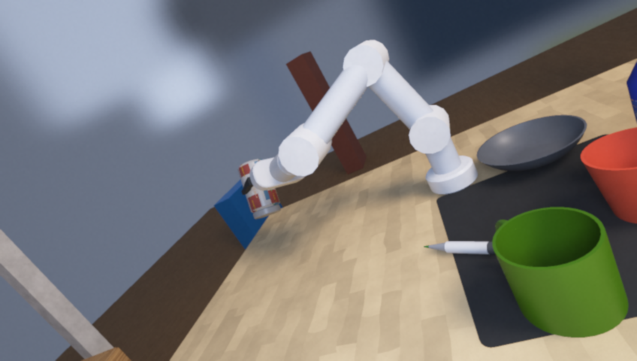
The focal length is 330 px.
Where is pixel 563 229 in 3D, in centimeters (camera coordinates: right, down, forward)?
(24.8, 5.0, 33.5)

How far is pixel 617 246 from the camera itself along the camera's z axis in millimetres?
351

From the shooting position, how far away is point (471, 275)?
419 millimetres

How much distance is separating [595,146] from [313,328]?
1.420 feet

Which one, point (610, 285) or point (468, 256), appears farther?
point (468, 256)

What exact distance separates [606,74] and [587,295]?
66.8 centimetres

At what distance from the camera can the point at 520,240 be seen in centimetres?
35.4

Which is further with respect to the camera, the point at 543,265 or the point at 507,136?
the point at 507,136

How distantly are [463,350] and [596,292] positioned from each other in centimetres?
13.3

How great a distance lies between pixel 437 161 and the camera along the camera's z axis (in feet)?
2.000

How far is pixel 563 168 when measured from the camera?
1.668 ft

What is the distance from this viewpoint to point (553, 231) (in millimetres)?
342

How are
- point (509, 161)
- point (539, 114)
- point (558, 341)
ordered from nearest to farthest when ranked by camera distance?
point (558, 341) → point (509, 161) → point (539, 114)

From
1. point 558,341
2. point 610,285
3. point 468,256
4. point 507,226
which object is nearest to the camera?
point 610,285

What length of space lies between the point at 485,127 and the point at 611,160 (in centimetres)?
41.9

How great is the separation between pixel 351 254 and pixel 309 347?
7.61 inches

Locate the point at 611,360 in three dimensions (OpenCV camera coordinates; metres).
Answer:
(0.237, 0.145, 0.268)

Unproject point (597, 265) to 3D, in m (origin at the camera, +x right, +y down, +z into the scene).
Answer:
(0.226, 0.069, 0.268)

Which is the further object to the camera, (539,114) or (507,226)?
(539,114)

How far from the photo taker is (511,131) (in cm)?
63.6

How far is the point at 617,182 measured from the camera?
343 mm

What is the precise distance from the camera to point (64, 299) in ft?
3.976

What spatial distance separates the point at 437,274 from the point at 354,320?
13.1cm
